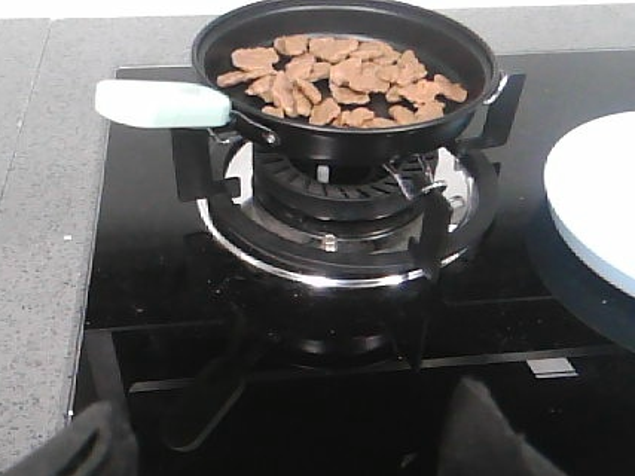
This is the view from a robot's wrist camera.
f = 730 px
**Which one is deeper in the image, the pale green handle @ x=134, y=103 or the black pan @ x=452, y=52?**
The black pan.

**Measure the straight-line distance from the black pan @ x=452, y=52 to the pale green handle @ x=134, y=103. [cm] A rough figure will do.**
About 22 cm.

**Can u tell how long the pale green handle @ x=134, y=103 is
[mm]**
About 60 mm.

